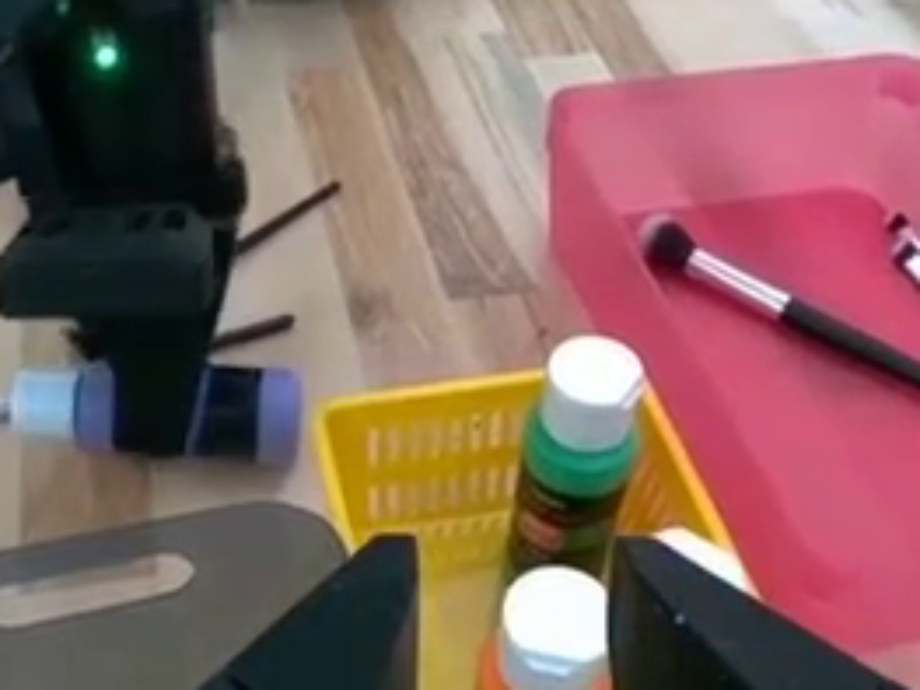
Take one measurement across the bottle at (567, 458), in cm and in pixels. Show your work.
Real size ≈ 3.3 cm
Endpoints: (521, 451), (632, 468)
Size in the image = sqrt((632 - 521)^2 + (468 - 451)^2) = 112 px
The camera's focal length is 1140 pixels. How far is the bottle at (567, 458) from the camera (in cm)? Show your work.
Depth = focal length * real size / size in the image = 1140 * 3.3 / 112 = 33.6 cm
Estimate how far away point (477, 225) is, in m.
0.529
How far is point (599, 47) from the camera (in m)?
0.645
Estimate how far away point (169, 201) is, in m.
0.351
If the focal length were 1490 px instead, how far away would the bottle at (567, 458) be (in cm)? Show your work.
Depth = focal length * real size / size in the image = 1490 * 3.3 / 112 = 43.9 cm
